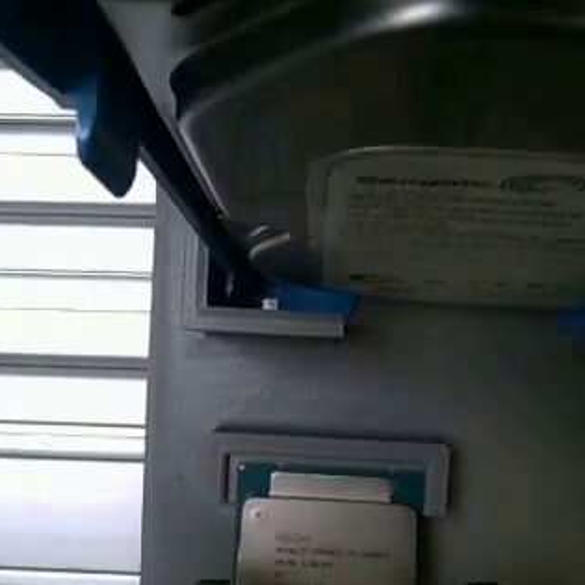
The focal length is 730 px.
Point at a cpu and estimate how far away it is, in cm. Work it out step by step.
Pixel: (325, 572)
Endpoints: (235, 567), (417, 576)
Size in the image = √((417 − 235)² + (576 − 567)²) = 182 px
Real size ≈ 4.3 cm
Depth = focal length × real size ÷ size in the image = 730 × 4.3 ÷ 182 = 17.2 cm
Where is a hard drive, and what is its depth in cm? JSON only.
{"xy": [569, 227], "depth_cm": 8.6}
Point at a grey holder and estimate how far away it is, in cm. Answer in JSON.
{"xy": [437, 476], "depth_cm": 17.4}
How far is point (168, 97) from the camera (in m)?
0.059
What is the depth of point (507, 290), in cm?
14.4
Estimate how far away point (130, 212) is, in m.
0.189
